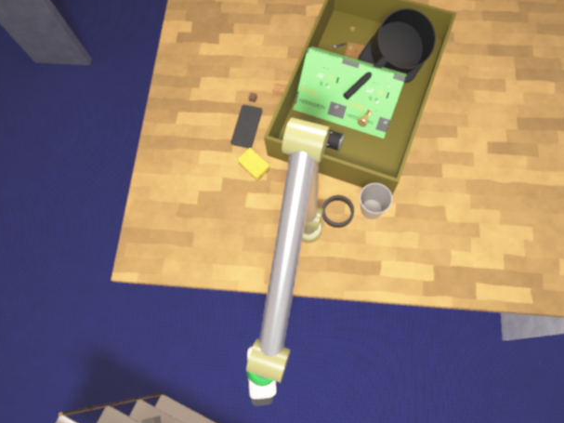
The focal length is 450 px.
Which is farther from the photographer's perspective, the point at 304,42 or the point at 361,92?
the point at 304,42

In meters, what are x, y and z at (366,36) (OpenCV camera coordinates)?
(0.285, -0.587, 1.537)

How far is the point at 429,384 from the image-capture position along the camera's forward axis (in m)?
1.906

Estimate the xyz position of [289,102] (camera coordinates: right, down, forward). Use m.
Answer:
(0.023, -0.338, 1.420)

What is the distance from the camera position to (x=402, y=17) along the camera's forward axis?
1.368 metres

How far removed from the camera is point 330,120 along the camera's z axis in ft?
4.583

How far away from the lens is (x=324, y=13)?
146.7cm

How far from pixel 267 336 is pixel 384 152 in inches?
31.06

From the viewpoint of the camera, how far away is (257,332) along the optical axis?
201.6 centimetres

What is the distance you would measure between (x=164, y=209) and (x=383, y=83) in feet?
2.439

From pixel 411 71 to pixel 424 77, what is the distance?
0.104 metres

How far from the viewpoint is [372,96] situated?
1.331 meters

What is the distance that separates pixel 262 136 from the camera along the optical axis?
1442 millimetres

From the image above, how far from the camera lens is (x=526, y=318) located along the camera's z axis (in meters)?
1.743

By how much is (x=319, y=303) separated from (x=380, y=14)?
1.201 metres
